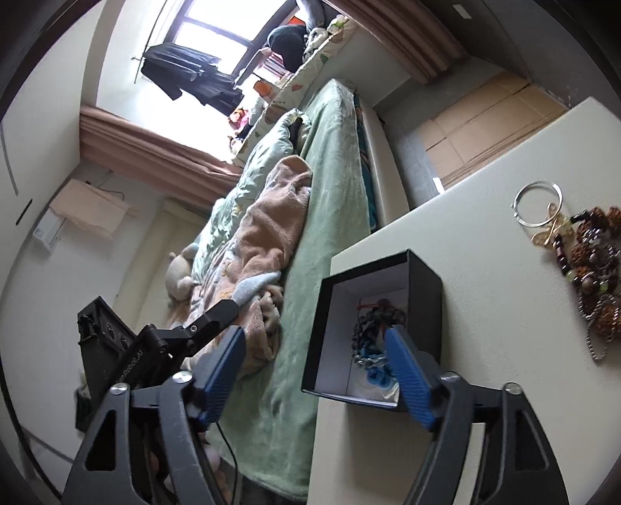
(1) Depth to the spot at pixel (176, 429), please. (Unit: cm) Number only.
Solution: 4.8
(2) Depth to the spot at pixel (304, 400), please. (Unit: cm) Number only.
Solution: 26.6
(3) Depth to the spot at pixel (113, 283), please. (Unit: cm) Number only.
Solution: 158.6
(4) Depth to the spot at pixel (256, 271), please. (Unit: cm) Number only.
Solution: 45.2
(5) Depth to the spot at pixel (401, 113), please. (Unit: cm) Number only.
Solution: 118.4
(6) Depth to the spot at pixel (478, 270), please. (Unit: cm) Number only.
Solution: 16.4
